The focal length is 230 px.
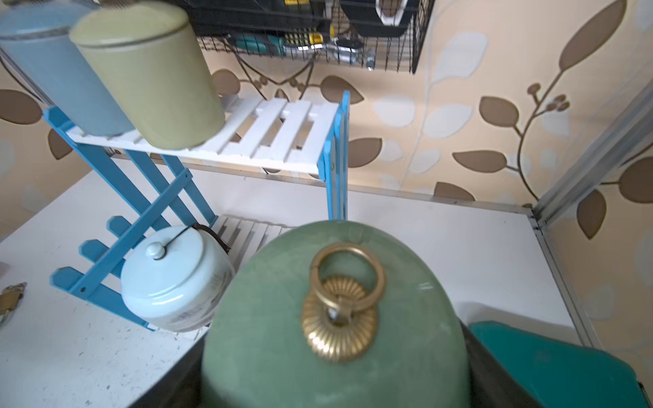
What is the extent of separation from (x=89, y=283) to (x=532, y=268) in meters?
0.695

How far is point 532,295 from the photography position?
15.71 inches

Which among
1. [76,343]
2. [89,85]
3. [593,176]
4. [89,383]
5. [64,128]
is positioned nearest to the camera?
[89,85]

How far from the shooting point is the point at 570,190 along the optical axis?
449 millimetres

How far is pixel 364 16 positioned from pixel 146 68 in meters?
0.218

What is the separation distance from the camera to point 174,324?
0.306 m

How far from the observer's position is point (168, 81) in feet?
0.582

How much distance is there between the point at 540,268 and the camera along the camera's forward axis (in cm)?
43.0

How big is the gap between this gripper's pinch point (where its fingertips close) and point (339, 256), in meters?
0.036

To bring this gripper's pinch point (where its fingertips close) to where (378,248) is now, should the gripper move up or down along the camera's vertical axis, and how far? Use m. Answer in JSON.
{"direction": "up", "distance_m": 0.034}

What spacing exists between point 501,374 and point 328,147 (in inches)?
6.69

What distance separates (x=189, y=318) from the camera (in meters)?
0.310

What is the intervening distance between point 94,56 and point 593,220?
684 millimetres

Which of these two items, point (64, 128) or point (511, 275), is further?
point (511, 275)

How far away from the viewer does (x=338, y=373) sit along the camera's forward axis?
6.0cm

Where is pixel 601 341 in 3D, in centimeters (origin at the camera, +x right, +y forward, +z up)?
(42.7, 36.1, -21.1)

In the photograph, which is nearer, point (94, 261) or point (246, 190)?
point (94, 261)

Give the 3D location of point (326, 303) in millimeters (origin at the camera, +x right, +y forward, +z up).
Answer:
(-1, 66, -28)

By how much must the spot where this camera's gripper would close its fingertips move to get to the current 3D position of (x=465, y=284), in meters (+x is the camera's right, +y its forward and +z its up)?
(0.241, 0.318, -0.093)

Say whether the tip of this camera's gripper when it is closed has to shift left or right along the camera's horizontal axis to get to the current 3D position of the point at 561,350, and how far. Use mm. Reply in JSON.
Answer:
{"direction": "right", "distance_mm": 298}

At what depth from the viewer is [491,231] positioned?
484 mm

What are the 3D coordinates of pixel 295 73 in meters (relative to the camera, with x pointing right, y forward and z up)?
(-0.069, 0.426, 0.218)

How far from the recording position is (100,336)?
0.375 meters

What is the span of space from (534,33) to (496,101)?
9.5 cm

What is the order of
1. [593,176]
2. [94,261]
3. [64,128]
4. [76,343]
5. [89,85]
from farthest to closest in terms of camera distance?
1. [593,176]
2. [76,343]
3. [94,261]
4. [64,128]
5. [89,85]

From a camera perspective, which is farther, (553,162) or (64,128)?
(553,162)

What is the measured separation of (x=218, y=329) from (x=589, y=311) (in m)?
0.592
